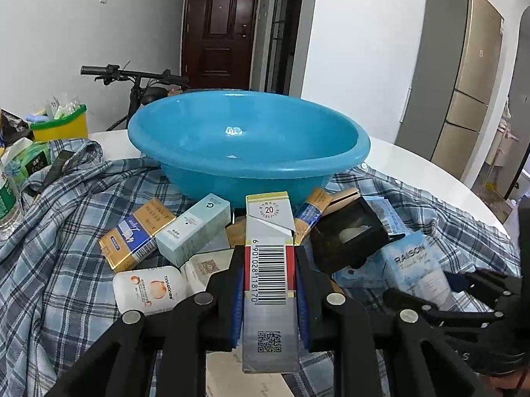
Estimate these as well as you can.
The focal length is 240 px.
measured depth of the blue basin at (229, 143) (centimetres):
45.2
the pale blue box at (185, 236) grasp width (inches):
1.5
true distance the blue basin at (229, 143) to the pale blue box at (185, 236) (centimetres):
27.9
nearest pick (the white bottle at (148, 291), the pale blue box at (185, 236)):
white bottle
